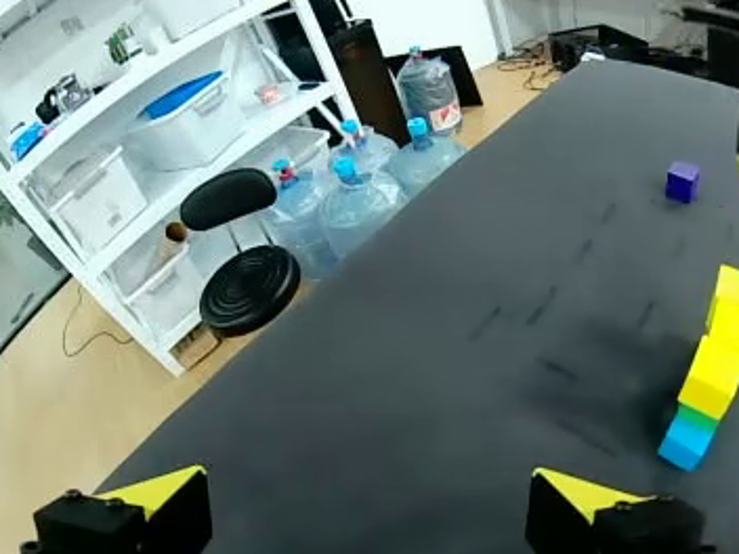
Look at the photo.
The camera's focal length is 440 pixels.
Q: Compute the depth of point (x=288, y=380) in camera coordinates.
1. 15.4 in
2. 4.9 in
3. 8.7 in
A: 1
Q: Let me know how far beyond point (x=488, y=242) point (x=91, y=357) sits along the viewing direction.
1. 100.2 in
2. 57.9 in
A: 2
Q: Compute the depth of point (x=244, y=496) in camera coordinates.
1. 25.3 in
2. 12.5 in
A: 2
